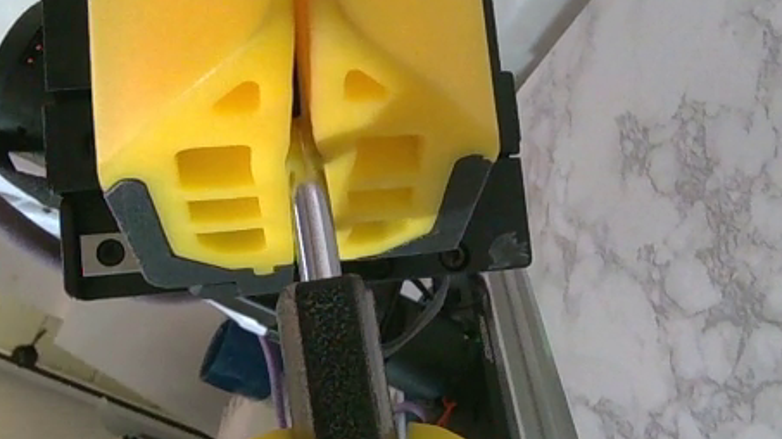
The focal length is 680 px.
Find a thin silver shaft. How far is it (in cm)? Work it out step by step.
Position in the image: (318, 251)
Edge pixels: (305, 182), (321, 277)
Size in pixels = sqrt((321 - 305)**2 + (277 - 182)**2) = 96 px
Actual size ~ 1.2 cm
Depth = focal length * actual size / size in pixels = 680 * 1.2 / 96 = 8.5 cm
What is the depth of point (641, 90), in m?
0.45
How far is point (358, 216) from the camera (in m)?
0.10
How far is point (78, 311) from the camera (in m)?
2.08
